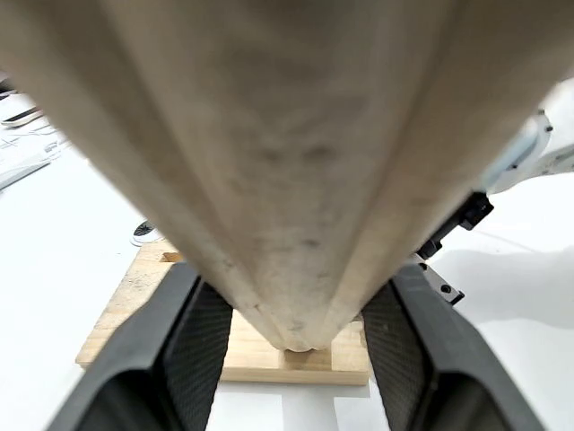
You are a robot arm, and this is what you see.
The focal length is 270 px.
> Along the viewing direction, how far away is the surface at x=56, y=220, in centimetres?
33.5
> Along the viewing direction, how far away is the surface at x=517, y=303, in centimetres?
22.4
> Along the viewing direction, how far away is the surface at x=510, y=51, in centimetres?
3.0
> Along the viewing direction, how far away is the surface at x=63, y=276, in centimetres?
27.7
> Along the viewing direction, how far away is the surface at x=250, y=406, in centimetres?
18.7
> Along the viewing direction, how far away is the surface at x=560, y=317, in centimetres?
21.3
